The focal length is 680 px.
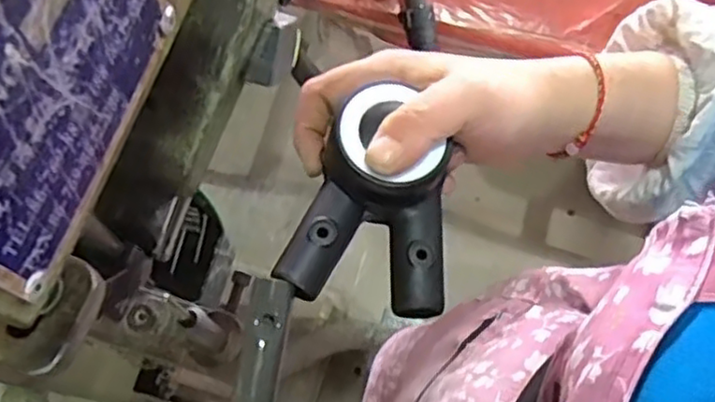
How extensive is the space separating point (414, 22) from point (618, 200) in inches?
11.56

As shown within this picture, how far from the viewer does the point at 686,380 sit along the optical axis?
0.626 feet

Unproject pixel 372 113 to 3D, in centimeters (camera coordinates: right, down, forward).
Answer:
(0.7, -3.9, 30.7)

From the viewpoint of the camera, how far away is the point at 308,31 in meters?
0.80

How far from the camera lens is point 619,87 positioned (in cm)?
33.8

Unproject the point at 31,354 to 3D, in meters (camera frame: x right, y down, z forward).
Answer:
(-0.075, 0.036, 0.158)

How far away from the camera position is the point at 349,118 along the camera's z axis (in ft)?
0.99

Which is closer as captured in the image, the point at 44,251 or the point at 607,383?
the point at 44,251

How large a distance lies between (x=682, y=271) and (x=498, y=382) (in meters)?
0.20

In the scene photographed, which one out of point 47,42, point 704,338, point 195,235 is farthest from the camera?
point 195,235

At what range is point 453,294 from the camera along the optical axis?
1431 millimetres

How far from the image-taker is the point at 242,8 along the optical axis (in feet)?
0.65

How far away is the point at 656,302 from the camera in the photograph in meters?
0.21

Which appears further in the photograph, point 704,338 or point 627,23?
point 627,23

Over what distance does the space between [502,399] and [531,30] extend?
0.38 metres

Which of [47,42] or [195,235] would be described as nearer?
[47,42]

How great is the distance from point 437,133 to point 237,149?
1.23 meters

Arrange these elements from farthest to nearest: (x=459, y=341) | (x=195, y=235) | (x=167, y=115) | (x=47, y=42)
(x=195, y=235) > (x=459, y=341) > (x=167, y=115) > (x=47, y=42)

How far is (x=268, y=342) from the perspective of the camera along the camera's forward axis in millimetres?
300

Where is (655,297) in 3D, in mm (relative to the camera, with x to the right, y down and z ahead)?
(97, 32, 215)

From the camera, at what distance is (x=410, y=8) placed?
0.61 meters

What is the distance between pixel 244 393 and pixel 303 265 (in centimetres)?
6.2

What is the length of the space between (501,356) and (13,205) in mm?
352
